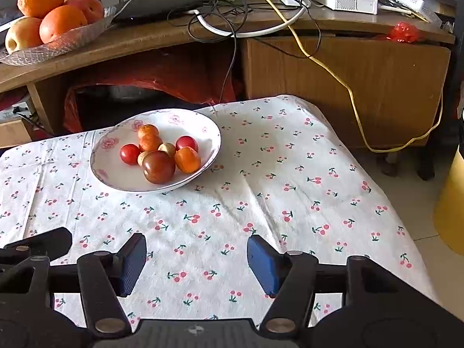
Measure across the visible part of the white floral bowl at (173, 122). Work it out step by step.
Physical size ~ 17.7 cm
Opposite edges: (90, 160), (220, 142)
Apparent size = sqrt((220 - 90)**2 + (160 - 142)**2) = 131 px
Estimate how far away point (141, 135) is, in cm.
41.6
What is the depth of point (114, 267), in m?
0.094
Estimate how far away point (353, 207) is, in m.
0.290
